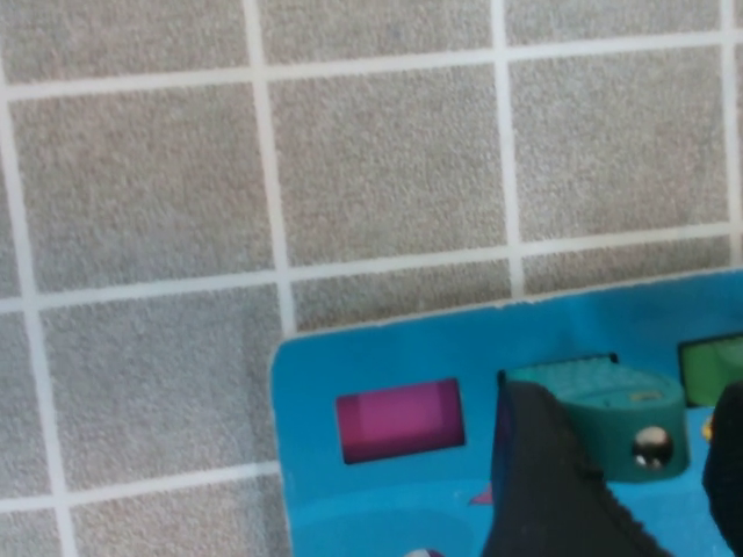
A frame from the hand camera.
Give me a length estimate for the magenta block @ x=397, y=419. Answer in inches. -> 1.0 inches
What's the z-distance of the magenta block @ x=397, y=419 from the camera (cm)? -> 14.4 centimetres
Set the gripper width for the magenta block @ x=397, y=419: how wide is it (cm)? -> 1.4 centimetres
